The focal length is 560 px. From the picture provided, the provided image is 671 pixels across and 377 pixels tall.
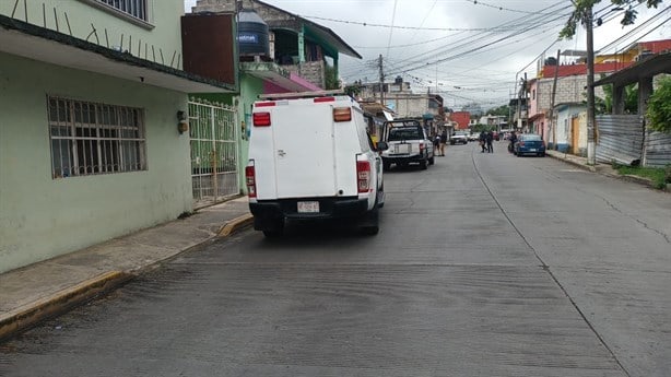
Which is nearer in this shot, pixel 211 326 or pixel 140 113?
pixel 211 326

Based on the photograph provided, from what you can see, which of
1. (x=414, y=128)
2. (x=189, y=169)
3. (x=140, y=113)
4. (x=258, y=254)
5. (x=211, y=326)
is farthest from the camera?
(x=414, y=128)

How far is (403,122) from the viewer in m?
25.4

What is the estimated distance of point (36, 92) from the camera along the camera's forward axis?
7.43 m

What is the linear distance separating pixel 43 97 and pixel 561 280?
23.0 ft

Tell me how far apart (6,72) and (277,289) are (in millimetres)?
4313

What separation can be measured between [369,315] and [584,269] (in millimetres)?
3120

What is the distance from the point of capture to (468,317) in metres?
5.18

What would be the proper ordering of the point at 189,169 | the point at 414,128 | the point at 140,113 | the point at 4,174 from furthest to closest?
the point at 414,128 → the point at 189,169 → the point at 140,113 → the point at 4,174

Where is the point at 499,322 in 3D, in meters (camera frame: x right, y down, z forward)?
(1.48, 1.21, 5.01)

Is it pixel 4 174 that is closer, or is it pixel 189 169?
pixel 4 174

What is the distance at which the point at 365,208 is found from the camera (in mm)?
8703

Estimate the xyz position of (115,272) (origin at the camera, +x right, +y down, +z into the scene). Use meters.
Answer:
(-2.75, 1.05, 6.96)

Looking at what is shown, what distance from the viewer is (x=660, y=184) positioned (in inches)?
609

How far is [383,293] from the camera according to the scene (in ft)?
19.8

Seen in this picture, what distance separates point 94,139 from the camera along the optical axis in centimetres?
891

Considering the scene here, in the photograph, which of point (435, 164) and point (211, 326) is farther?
point (435, 164)

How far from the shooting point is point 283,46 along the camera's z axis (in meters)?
26.1

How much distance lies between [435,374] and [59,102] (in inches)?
264

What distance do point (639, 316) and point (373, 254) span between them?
3715mm

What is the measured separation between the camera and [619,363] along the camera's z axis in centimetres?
409

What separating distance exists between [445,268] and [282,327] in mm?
2749

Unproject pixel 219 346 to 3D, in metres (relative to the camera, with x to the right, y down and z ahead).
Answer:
(-0.97, 1.32, 4.64)
